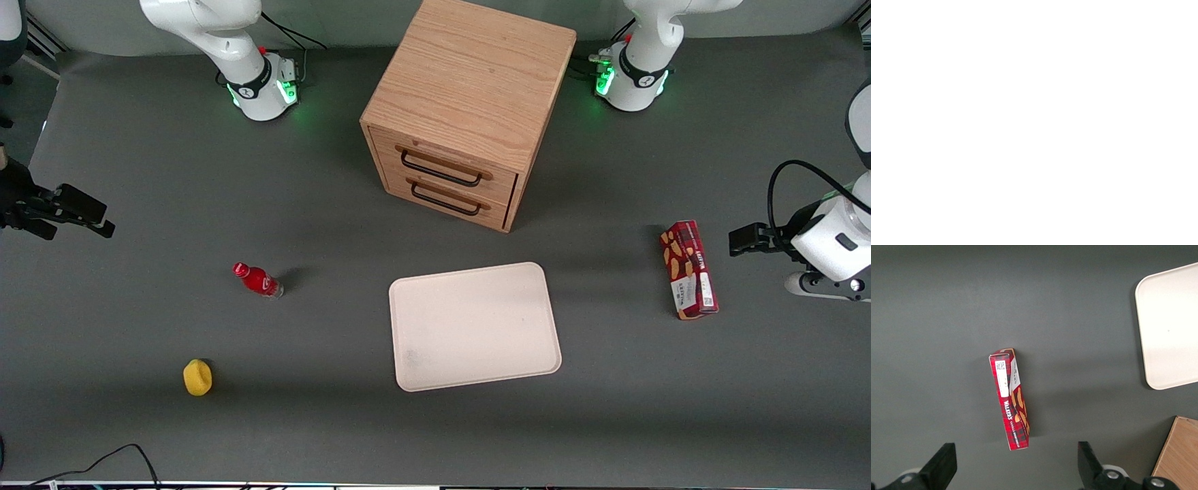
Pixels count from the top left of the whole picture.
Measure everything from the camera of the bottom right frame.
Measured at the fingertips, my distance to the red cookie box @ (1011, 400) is 11.0 in.
